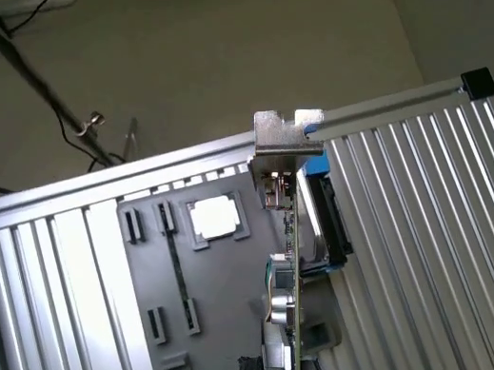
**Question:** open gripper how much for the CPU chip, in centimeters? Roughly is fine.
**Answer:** 5

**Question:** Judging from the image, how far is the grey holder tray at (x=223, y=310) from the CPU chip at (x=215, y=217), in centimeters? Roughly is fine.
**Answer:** 10

